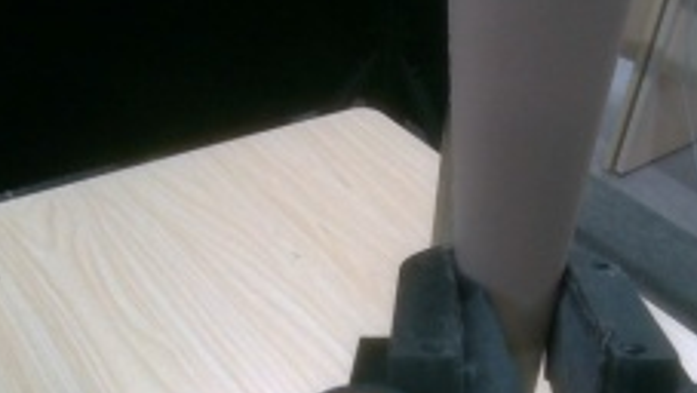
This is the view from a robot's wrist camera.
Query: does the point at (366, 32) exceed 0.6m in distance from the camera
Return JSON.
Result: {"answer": true}
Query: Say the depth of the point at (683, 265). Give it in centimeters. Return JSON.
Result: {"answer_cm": 176.0}
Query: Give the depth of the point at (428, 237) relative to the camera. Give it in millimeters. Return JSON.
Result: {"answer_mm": 583}
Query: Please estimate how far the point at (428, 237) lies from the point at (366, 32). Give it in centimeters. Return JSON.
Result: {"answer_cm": 45.2}
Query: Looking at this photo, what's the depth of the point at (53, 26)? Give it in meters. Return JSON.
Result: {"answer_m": 0.719}
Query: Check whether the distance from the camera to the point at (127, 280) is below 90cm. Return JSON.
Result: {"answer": true}
